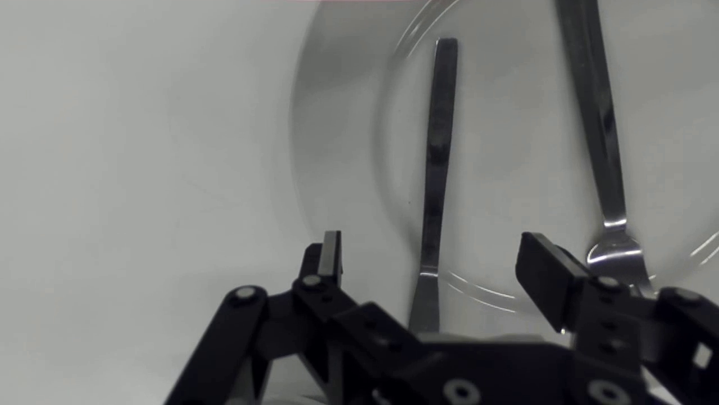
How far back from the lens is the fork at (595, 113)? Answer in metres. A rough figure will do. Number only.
0.18

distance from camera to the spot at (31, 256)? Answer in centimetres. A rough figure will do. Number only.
26

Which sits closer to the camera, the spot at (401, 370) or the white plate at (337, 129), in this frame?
spot at (401, 370)

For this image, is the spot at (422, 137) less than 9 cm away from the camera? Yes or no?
no

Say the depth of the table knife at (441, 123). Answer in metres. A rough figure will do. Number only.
0.19

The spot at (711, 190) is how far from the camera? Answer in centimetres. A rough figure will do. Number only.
18

